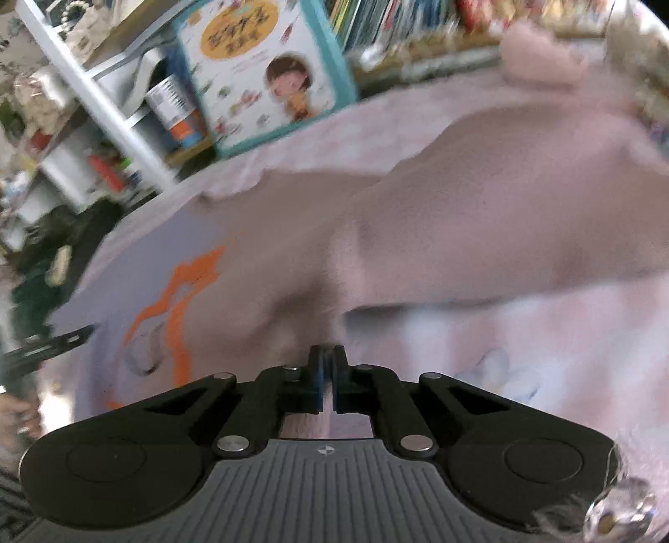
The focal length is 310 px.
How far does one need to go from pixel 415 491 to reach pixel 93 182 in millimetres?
1067

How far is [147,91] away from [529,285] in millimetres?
633

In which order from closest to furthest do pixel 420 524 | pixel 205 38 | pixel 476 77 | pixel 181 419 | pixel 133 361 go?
pixel 420 524 < pixel 181 419 < pixel 133 361 < pixel 476 77 < pixel 205 38

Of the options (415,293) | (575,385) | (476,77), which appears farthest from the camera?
(476,77)

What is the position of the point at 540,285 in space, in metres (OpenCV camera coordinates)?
(0.114, 0.003, 0.137)

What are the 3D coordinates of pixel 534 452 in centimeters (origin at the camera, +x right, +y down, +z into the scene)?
(4.3, 3.5, 4.5)

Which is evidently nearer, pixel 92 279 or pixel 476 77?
pixel 476 77

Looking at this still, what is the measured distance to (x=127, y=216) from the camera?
24.25 inches

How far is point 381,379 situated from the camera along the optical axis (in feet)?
0.29

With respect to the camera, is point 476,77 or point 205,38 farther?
point 205,38

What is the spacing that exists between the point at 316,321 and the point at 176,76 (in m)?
0.56

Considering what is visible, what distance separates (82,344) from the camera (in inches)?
12.38

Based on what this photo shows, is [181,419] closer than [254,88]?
Yes

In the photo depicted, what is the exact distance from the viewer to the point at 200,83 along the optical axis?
0.41m

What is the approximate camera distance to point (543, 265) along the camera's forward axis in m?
0.14

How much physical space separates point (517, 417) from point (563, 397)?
3.18 inches

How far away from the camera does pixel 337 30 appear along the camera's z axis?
0.37 meters

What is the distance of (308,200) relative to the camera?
26.6 cm

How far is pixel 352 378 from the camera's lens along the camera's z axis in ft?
0.31

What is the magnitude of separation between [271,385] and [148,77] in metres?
0.59

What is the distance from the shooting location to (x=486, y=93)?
273 millimetres

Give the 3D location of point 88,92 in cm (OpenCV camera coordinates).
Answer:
(-43.7, -34.6, 37.3)

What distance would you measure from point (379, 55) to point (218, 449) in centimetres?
48.2
